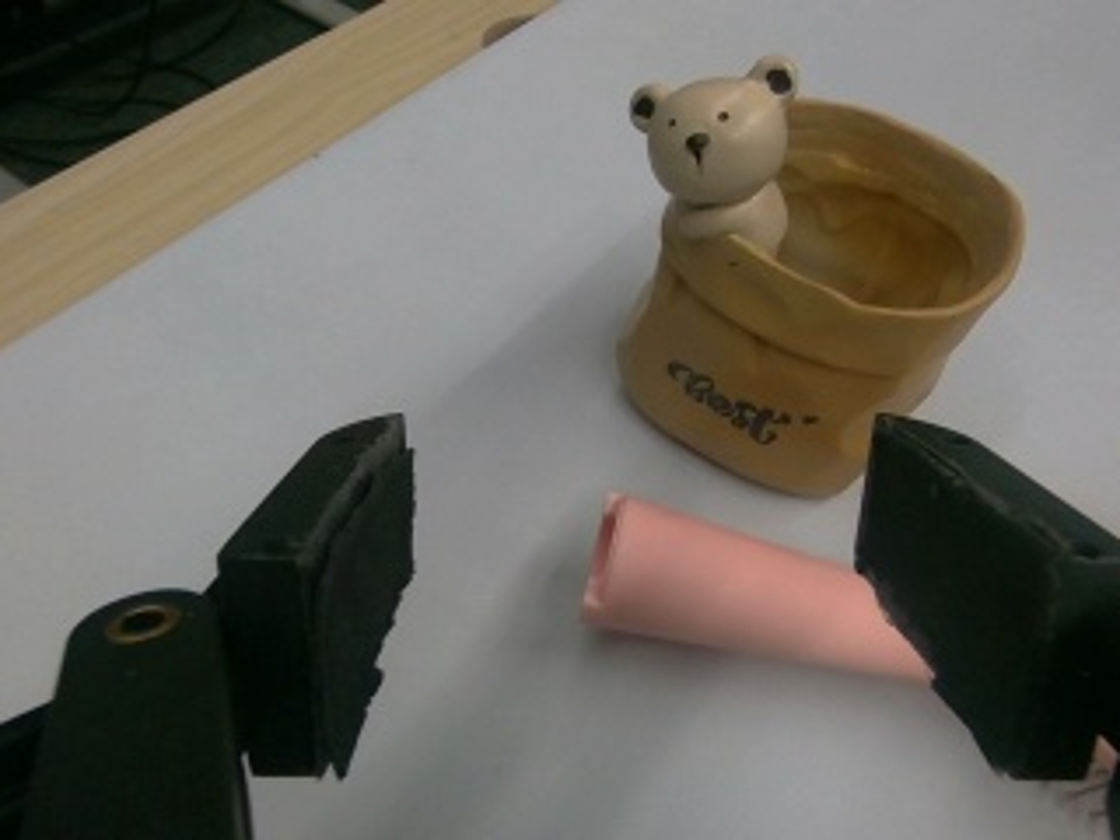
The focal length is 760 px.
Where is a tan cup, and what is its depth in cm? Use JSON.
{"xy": [785, 344], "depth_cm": 16.7}
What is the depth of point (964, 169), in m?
0.180
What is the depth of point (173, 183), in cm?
31.7
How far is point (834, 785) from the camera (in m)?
0.173
